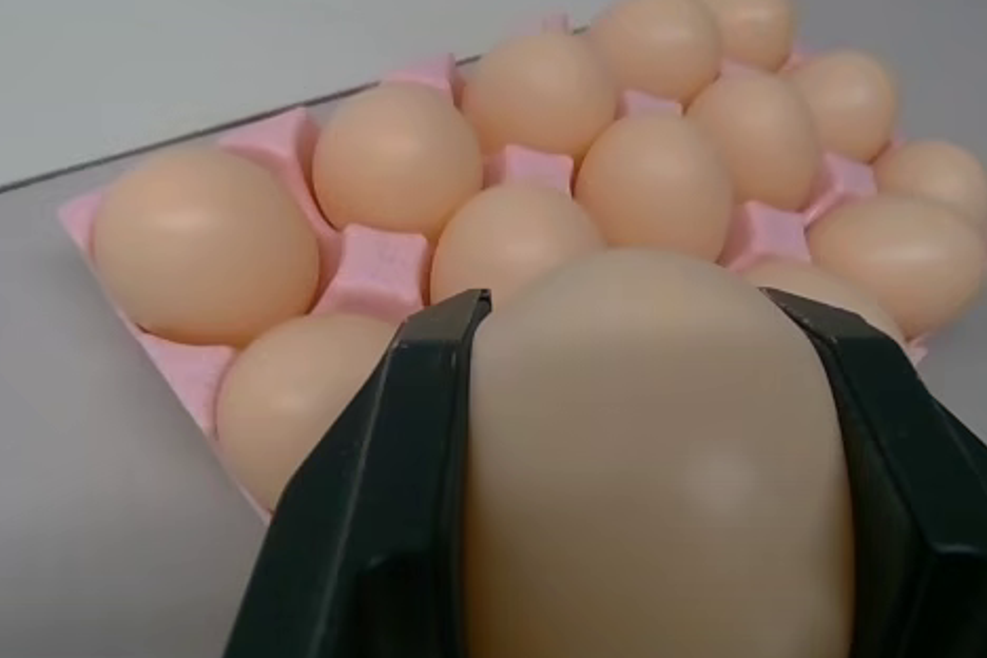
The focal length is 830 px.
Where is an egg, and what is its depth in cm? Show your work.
Position in the image: (205, 256)
Opposite edges: (111, 297), (292, 201)
Apparent span = sqrt((292 - 111)**2 + (297 - 201)**2) = 205 px
Physical span ~ 4.0 cm
Depth = focal length * physical span / apparent span = 830 * 4.0 / 205 = 16.2 cm
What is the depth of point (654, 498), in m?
0.067
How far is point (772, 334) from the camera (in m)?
0.077
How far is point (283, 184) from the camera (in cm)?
18.1
